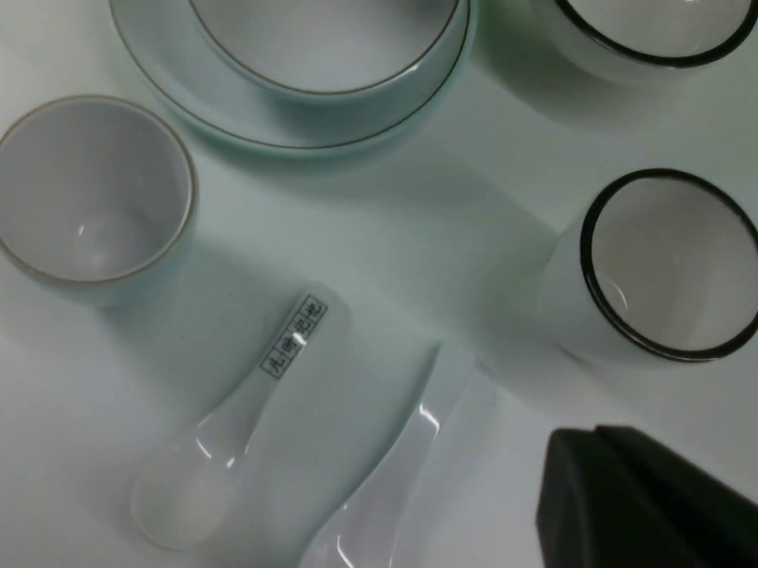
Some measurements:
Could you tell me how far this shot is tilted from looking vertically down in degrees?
20°.
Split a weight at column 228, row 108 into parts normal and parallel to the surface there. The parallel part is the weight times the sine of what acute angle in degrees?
8°.
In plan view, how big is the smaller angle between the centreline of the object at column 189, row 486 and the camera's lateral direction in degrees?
57°.
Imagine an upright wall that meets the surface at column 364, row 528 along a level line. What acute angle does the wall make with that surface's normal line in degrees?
9°.
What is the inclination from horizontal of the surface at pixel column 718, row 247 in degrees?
58°.
